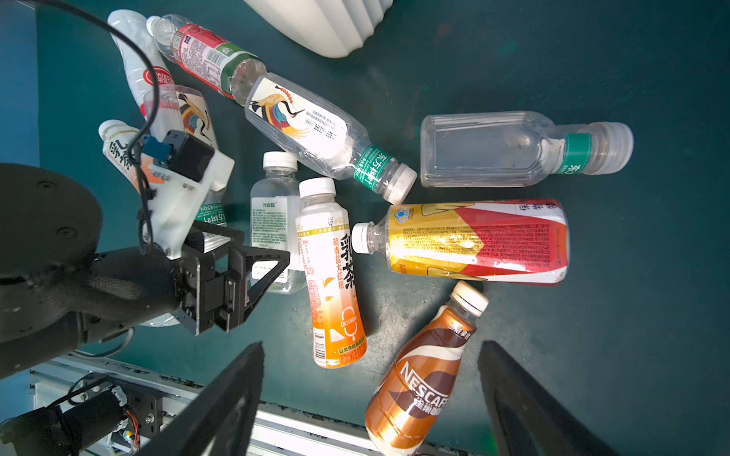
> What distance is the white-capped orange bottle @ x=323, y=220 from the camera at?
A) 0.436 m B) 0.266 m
B
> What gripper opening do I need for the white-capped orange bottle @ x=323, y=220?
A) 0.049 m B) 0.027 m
A
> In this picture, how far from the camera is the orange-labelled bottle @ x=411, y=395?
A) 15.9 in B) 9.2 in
B
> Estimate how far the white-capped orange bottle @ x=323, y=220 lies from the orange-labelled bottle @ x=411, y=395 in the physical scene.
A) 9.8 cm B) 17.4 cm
B
